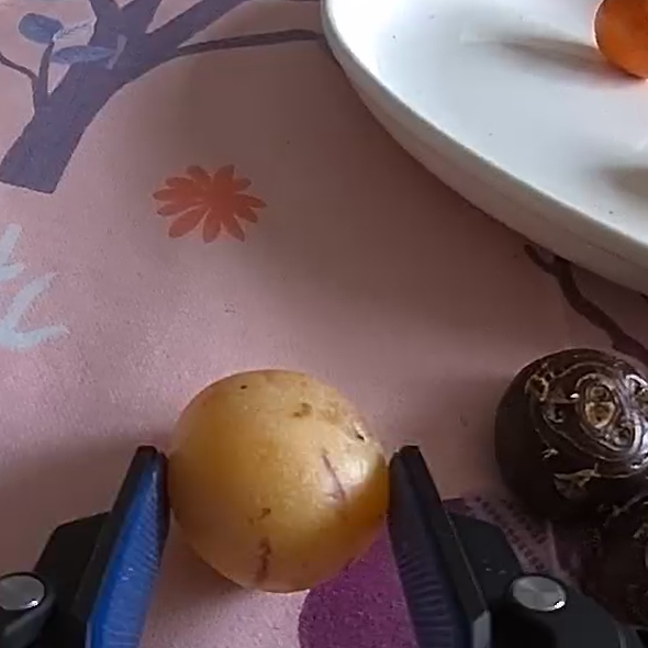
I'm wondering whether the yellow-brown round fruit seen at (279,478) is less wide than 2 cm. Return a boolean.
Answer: False
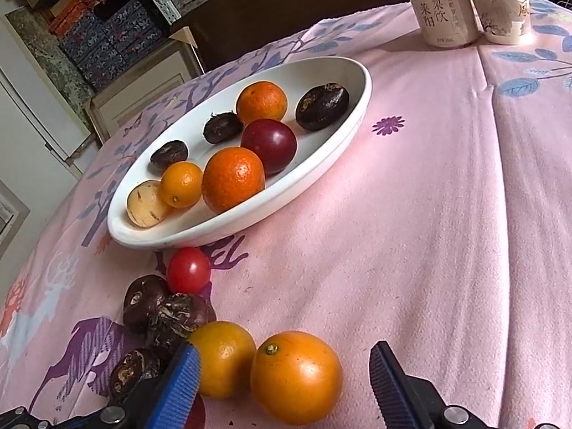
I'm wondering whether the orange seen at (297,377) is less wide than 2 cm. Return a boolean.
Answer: False
